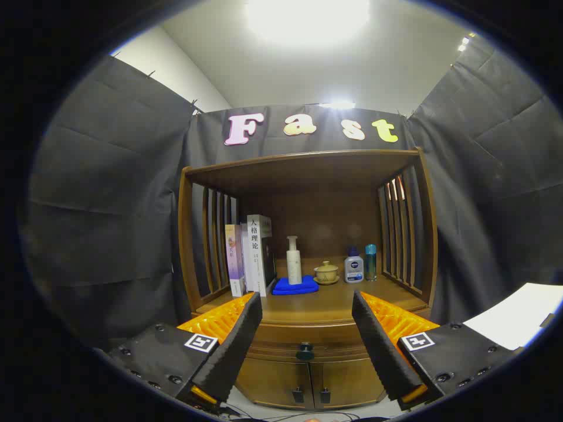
Prompt: Work out which of the bench located at 328,308 and the spot at pixel 193,99 is closer to the camera.
Response: The bench located at 328,308.

Prompt: Work out which of the spot at pixel 429,146 and the spot at pixel 428,193 is closer to the camera.
Response: The spot at pixel 428,193.

Prompt: Work out which of the spot at pixel 288,88 and the spot at pixel 348,187 is closer to the camera.
Response: The spot at pixel 348,187.

Prompt: What's the depth to the spot at pixel 236,85 in feet? A rough figure will do.
Response: 6 feet.

